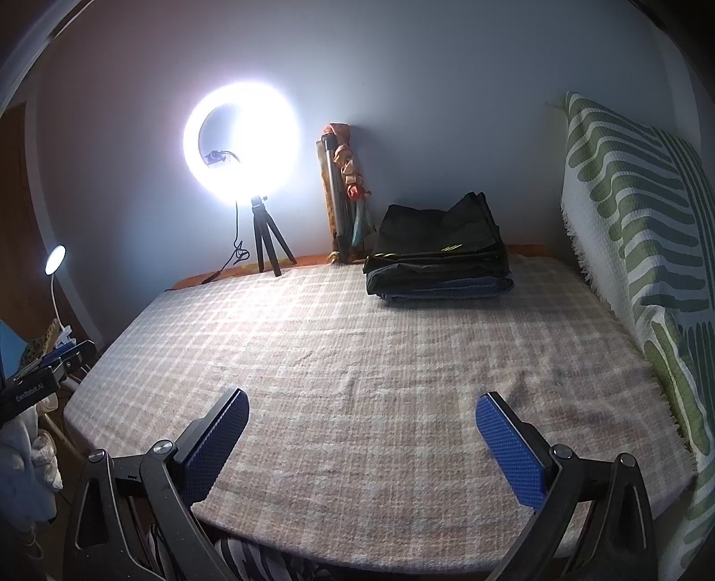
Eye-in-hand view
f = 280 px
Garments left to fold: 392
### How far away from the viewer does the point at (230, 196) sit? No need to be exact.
about 21in

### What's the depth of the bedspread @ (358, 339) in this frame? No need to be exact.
about 15in

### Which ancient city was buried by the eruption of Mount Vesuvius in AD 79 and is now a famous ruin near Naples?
Pompeii

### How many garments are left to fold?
There are 392 garments left to fold.

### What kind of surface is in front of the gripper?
It is a flat surface covered with a beige and white checked cloth.

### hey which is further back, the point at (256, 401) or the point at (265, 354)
the point at (265, 354)

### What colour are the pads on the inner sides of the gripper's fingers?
The pads on the gripper's fingers are blue.

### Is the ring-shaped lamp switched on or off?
The ring-shaped lamp is switched on.

